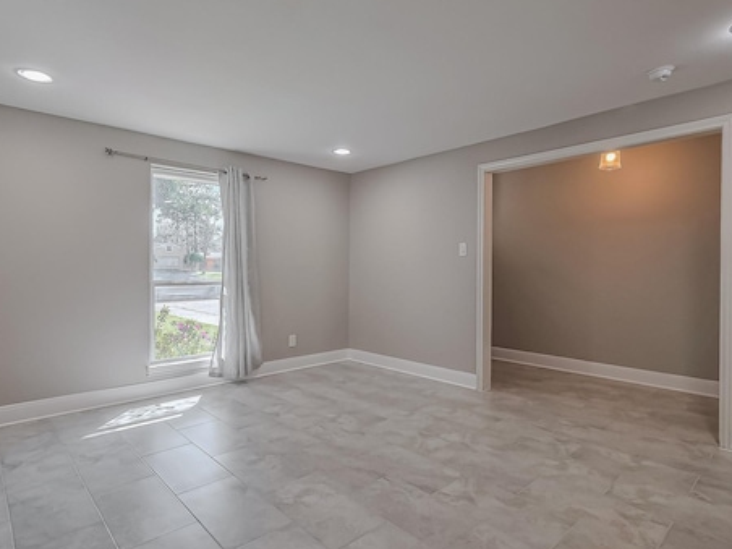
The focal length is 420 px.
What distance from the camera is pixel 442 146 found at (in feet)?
14.6

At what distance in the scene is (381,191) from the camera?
5.35 metres

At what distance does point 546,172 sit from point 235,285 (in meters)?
4.06

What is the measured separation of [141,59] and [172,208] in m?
1.98

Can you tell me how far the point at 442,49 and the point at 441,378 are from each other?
3340mm

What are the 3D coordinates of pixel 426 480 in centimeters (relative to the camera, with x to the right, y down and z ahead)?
(37, 121, 246)

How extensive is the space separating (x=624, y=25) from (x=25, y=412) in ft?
16.4

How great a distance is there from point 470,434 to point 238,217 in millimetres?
3229

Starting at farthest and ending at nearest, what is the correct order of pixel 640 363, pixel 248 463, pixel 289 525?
pixel 640 363, pixel 248 463, pixel 289 525

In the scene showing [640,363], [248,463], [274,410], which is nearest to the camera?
[248,463]

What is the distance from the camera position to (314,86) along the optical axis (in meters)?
2.99

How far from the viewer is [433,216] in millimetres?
4741

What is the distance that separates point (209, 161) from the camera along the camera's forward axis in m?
4.60

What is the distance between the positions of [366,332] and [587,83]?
148 inches

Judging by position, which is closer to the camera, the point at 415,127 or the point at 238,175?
the point at 415,127

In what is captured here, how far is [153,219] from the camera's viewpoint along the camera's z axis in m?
4.25

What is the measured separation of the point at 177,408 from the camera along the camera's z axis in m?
3.87

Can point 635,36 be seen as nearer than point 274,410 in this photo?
Yes

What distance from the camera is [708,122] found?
2.80 meters

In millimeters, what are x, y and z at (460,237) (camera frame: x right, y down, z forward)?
(1039, -404, 4459)

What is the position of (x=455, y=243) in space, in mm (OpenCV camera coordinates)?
(998, -338, 4513)

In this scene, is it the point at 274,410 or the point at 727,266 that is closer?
the point at 727,266

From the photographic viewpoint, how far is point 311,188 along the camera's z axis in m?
5.44
